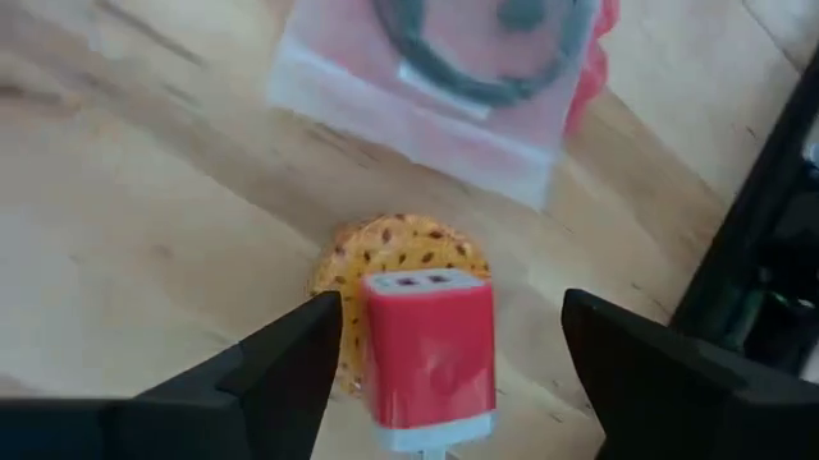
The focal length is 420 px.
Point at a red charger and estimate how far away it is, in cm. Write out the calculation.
Location: (430, 346)
Edge pixels: (366, 360), (493, 360)
Size in pixels = 493 - 366 = 127 px
True size ≈ 3.1 cm
Depth = focal length * true size / size in pixels = 420 * 3.1 / 127 = 10.3 cm
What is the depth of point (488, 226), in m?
0.181
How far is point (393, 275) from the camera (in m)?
0.117
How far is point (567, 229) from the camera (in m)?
0.193
